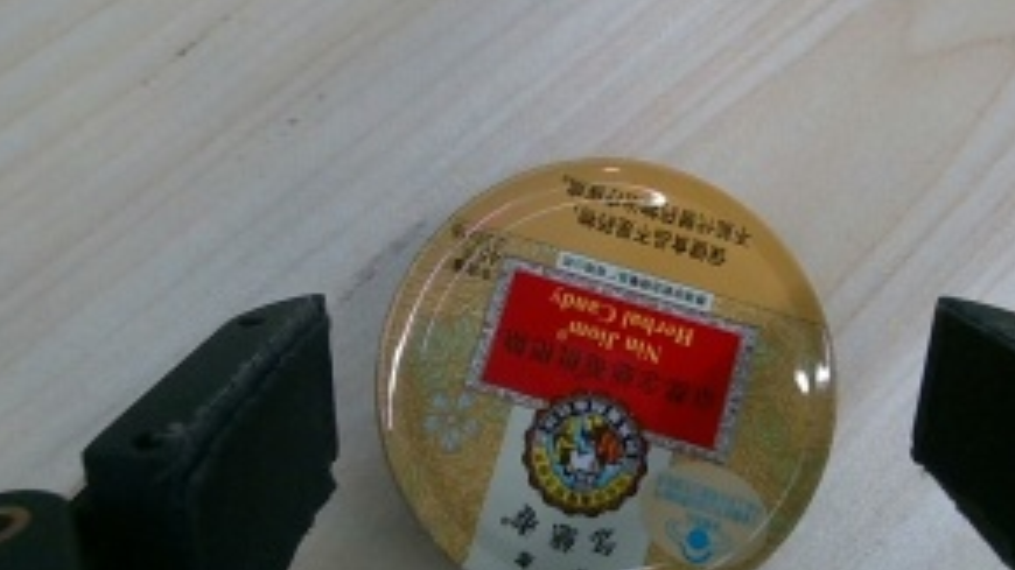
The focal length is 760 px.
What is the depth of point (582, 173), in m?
0.12
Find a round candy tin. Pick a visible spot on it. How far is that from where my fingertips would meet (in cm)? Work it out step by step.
Where the fingertips would meet: pixel (625, 341), depth ≈ 11.4 cm
Round candy tin: pixel (607, 361), depth ≈ 11.4 cm
Ahead = object depth − fingertip depth = 11.4 − 11.4 = 0.0 cm
Right of the fingertips ≈ -0.3 cm
Down from the fingertips ≈ 0.3 cm
Total distance = √(ahead² + right² + down²) = √(0.0² + (-0.3)² + 0.3²) = 0.4 cm
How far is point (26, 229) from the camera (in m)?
0.14
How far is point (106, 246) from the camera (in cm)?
14.0
